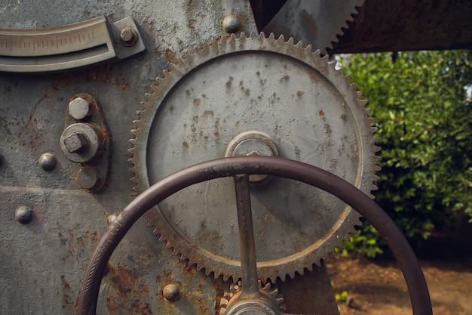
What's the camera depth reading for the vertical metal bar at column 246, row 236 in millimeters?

Around 897 mm.

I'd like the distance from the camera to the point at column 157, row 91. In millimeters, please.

Roughly 973 mm from the viewpoint.

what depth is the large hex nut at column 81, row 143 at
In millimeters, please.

973 mm.

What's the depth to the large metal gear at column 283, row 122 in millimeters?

Around 969 mm.

